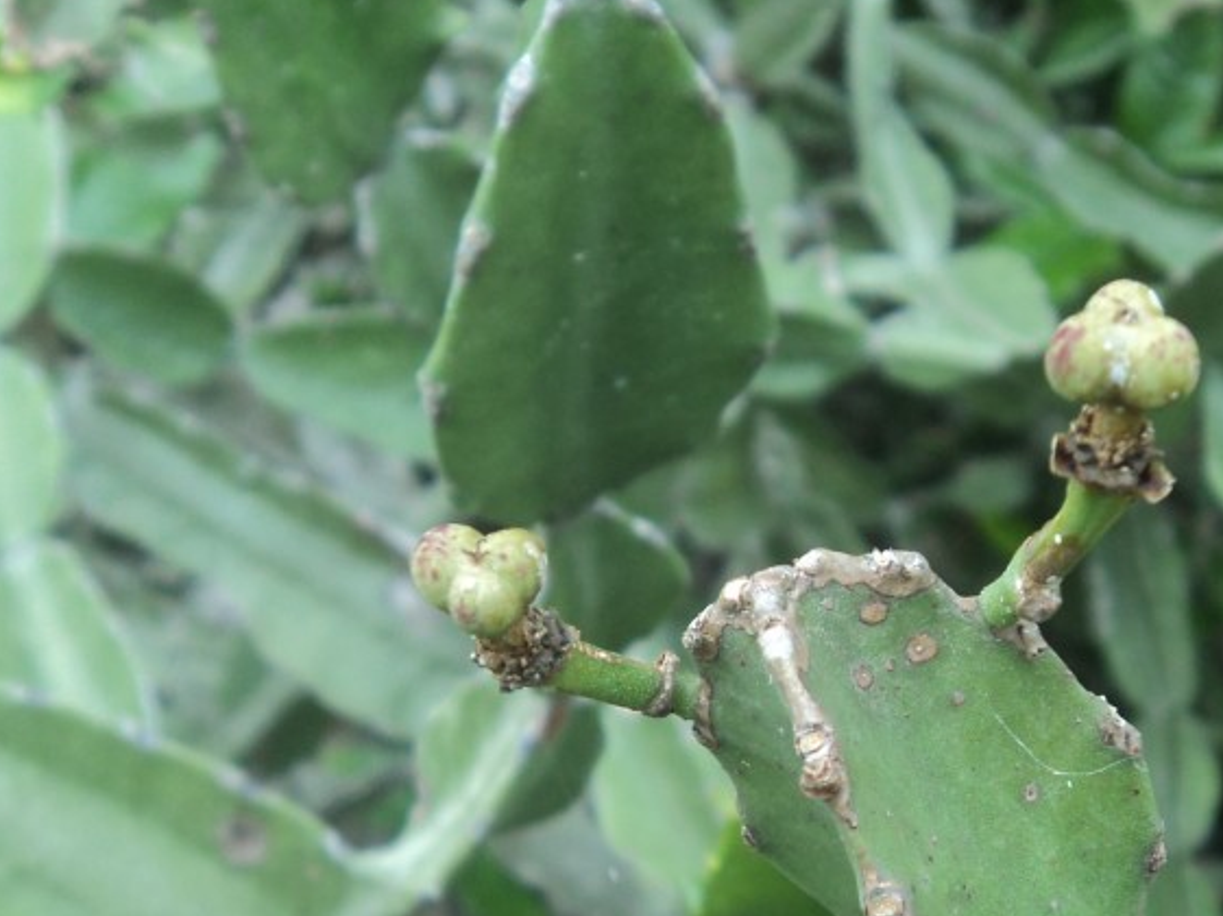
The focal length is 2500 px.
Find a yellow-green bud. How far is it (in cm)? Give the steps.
Position in the image: (1123, 354)
Edge pixels: (1045, 350), (1195, 356)
Apparent size = sqrt((1195 - 1045)^2 + (356 - 350)^2) = 150 px
Physical size: about 1.3 cm
Distance = focal length * physical size / apparent size = 2500 * 1.3 / 150 = 21.7 cm
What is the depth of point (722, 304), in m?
0.323
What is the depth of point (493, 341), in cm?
31.6
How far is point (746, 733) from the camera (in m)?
0.244
